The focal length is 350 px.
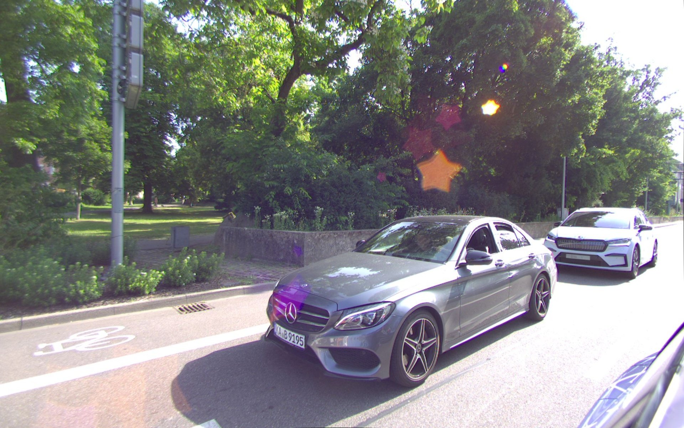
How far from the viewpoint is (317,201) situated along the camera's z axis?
33.5ft

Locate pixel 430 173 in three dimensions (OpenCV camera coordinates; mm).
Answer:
(4245, -1587, 16058)

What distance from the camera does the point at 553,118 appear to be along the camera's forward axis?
53.5ft

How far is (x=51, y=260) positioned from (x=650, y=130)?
1308 inches

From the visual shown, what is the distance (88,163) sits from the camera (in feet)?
72.1

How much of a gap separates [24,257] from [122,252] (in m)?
1.40

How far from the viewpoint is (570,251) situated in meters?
8.20

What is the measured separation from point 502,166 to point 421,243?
70.2 feet

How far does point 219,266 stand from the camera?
7720 mm

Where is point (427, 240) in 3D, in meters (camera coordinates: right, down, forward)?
(1.27, 0.41, 4.99)

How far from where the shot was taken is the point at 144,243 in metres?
11.5

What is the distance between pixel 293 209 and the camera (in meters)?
9.66

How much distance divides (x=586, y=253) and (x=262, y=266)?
751 cm

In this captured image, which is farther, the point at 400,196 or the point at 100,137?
the point at 100,137

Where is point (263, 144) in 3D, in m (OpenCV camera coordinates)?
(-2.56, -2.17, 12.17)

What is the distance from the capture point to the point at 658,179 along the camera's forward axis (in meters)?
44.8

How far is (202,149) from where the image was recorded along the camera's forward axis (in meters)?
23.0

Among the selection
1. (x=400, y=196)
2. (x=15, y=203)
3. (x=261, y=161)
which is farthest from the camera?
(x=400, y=196)

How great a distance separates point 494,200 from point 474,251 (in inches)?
540

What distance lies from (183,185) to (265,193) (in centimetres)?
2956

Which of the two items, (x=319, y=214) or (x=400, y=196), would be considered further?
(x=400, y=196)

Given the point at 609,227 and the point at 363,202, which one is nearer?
the point at 609,227

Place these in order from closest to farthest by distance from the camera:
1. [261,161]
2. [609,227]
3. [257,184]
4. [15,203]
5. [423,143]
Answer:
[15,203], [609,227], [257,184], [261,161], [423,143]
